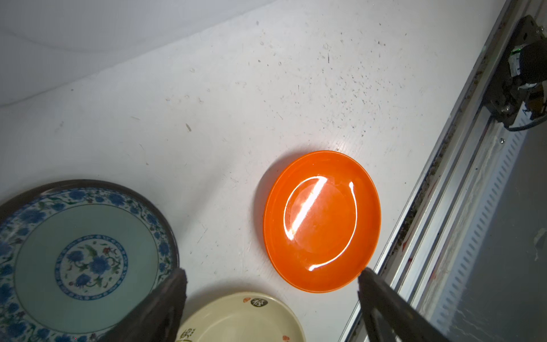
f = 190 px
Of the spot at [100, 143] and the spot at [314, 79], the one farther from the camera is the spot at [314, 79].
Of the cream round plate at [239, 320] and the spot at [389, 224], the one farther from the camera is the spot at [389, 224].
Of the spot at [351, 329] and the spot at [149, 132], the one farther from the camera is the spot at [351, 329].
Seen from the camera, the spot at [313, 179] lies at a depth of 9.2 inches.
